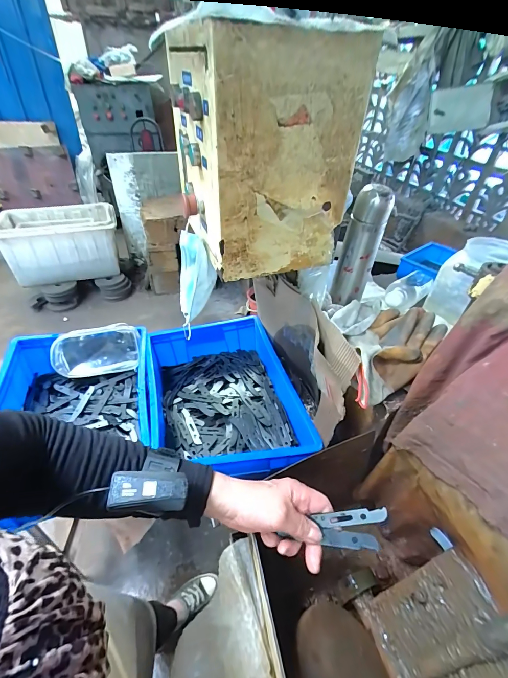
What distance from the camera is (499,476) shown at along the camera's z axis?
1.065ft

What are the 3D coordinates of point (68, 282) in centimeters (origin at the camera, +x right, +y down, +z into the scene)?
(-117.8, -35.9, 201.6)

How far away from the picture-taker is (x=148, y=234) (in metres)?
1.998

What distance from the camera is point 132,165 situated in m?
1.934

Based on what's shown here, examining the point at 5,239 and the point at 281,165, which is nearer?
the point at 281,165

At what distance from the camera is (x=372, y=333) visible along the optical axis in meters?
0.567

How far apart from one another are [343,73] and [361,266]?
309mm

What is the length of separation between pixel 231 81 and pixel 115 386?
666 millimetres

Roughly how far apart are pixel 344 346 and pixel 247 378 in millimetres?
342

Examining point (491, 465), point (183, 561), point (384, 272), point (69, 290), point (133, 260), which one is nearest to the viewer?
point (491, 465)

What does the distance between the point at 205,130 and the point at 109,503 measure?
16.99 inches

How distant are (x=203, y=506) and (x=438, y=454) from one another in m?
0.283

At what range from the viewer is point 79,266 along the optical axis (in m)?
1.986

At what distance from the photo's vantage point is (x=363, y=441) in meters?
0.474

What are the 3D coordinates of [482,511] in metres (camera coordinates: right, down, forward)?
(0.238, 0.180, 0.331)

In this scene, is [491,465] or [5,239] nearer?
[491,465]

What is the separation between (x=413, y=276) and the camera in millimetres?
781

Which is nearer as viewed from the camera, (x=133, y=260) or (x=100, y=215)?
(x=100, y=215)

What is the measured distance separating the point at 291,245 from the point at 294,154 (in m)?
0.125

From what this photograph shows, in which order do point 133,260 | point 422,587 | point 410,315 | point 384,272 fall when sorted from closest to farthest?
point 422,587 < point 410,315 < point 384,272 < point 133,260

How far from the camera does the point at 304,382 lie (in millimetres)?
762

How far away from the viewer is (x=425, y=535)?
46.9 cm

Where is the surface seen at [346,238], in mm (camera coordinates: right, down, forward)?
(175, -191, 599)
